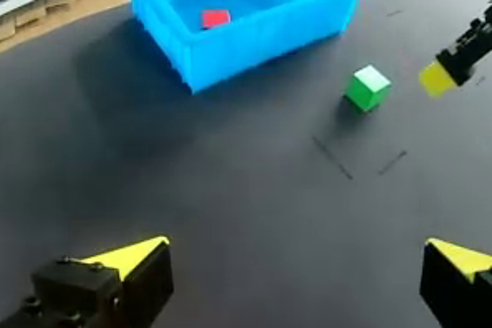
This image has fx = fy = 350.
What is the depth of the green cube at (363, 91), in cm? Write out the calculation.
Actual size ≈ 4.4 cm
Edges: (351, 104), (381, 73)
Size in pixels = sqrt((381 - 351)^2 + (104 - 73)^2) = 43 px
Depth = focal length * actual size / size in pixels = 350 * 4.4 / 43 = 35.8 cm
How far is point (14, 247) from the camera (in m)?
0.19
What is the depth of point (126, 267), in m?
0.08
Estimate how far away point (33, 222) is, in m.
0.21
